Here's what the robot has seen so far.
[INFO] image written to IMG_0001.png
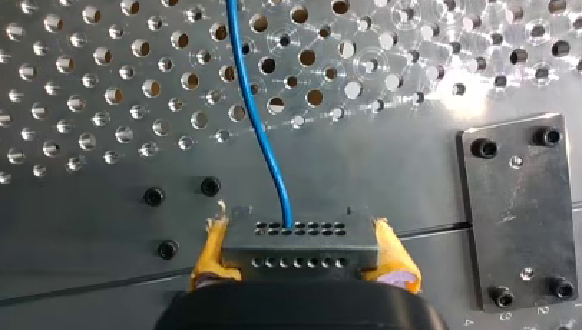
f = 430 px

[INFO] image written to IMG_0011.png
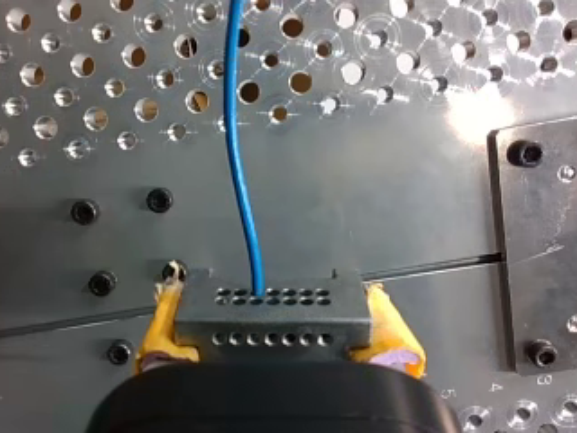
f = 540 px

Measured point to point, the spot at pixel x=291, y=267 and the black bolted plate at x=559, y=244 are 104 mm apart.
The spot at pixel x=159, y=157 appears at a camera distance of 211 mm.
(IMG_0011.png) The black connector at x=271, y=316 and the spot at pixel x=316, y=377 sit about 30 mm from each other.
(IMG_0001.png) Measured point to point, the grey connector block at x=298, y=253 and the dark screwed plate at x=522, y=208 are 162 mm apart.
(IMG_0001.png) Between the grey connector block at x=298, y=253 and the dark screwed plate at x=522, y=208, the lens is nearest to the grey connector block.
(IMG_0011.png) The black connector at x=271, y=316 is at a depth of 108 mm.
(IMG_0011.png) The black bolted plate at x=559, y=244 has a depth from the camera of 216 mm.
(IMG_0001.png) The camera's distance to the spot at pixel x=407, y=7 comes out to 210 mm.
